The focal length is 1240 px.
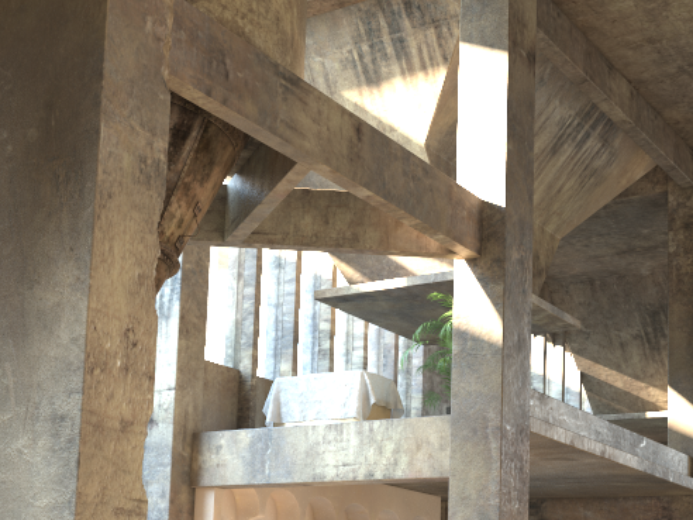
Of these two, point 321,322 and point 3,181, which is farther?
point 321,322

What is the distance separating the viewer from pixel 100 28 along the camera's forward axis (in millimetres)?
7805

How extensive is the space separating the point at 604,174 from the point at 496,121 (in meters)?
6.12

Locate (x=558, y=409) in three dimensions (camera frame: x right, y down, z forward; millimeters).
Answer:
(2586, 1826, 15197)

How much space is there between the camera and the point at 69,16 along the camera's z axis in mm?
7988

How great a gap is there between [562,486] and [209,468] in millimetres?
5977

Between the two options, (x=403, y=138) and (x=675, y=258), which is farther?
(x=675, y=258)

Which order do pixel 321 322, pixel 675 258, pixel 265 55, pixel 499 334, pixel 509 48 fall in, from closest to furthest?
pixel 265 55 → pixel 499 334 → pixel 509 48 → pixel 321 322 → pixel 675 258

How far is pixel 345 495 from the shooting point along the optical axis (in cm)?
1829

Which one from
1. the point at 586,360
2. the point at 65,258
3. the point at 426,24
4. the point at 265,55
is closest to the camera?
the point at 65,258

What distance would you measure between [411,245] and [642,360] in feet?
45.8

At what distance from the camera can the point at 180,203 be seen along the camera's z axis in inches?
441

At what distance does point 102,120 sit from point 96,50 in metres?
0.47

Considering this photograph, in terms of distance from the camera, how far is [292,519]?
17.3 m

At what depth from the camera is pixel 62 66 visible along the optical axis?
7.91 metres

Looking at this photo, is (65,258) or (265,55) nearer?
(65,258)

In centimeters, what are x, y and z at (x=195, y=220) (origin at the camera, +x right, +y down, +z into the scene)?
(-141, -36, 1161)

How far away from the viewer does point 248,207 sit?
12779mm

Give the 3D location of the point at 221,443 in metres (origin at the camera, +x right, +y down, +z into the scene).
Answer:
(-1.59, 2.33, 15.66)

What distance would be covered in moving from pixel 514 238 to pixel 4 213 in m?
7.32

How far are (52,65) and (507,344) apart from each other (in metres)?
6.97

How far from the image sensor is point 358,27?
646 inches

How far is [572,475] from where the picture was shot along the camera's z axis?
1742 centimetres
